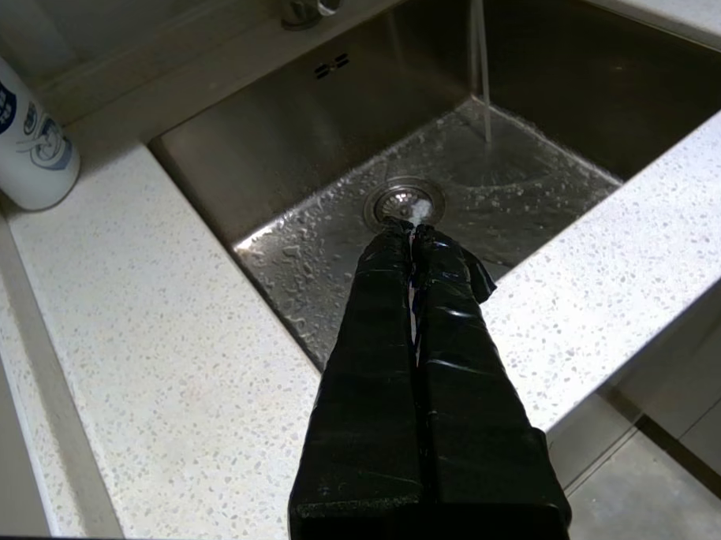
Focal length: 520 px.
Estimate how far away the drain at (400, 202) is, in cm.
73.1
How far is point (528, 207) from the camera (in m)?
0.692
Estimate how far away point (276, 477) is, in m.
0.320
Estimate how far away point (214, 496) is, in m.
0.320
